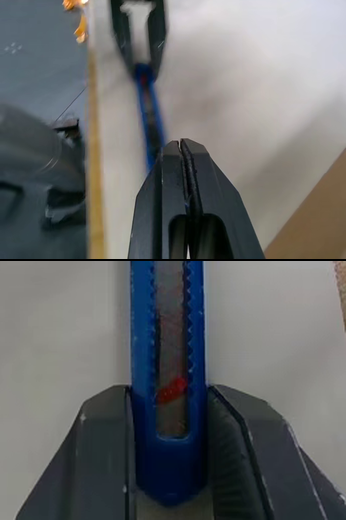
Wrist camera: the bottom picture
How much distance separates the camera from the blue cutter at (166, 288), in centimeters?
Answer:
10.5 cm
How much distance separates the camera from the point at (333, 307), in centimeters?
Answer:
10.6 cm
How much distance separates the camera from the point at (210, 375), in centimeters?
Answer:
10.3 cm
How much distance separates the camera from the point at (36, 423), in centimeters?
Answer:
10.0 cm
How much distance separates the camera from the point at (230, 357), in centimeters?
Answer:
10.0 cm
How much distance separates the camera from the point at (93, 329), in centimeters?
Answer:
10.5 cm
